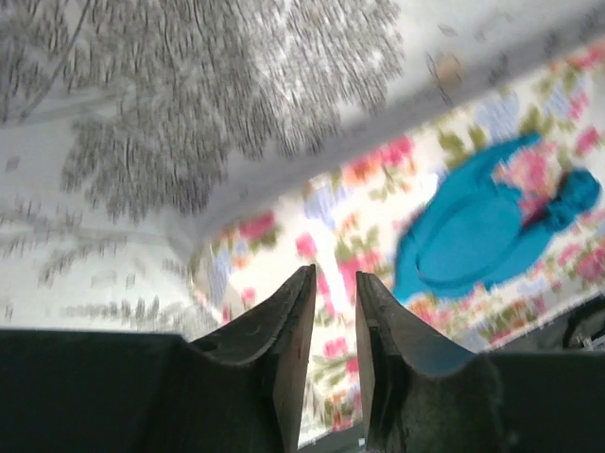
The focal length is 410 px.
range to pixel (x=166, y=295): 177 millimeters.
pixel (x=396, y=281) depth estimate: 218 millimeters.
farther from viewpoint pixel (x=43, y=125) vs pixel (x=512, y=168): Pixel (x=512, y=168).
pixel (x=404, y=163) z distance from camera: 169 millimeters.
